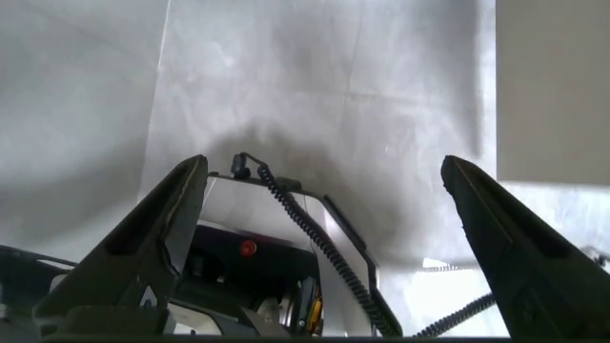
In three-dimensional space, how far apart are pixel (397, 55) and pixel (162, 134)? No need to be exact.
Approximately 0.68 meters.
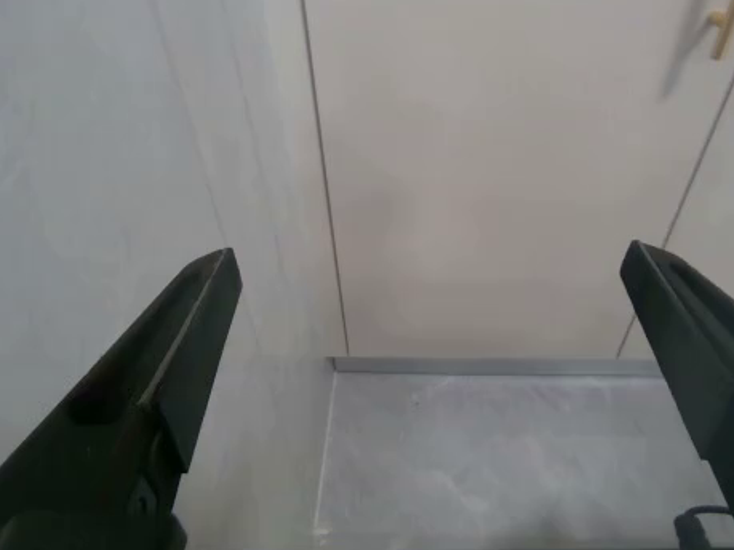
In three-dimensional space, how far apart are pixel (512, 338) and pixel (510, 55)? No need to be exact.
Approximately 0.40 meters.
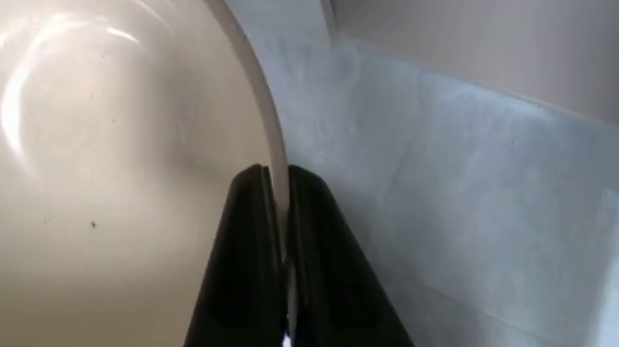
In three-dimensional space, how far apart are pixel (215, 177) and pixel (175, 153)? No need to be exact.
Approximately 0.02 meters.
